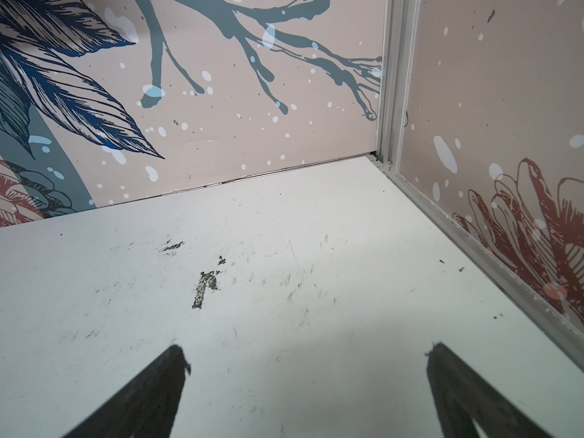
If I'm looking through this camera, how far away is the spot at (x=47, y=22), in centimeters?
34.8

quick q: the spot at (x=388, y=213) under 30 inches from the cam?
yes

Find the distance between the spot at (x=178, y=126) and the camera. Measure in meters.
0.437

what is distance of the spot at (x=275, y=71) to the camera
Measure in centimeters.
41.3

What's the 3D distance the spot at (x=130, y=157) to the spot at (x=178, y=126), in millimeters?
101

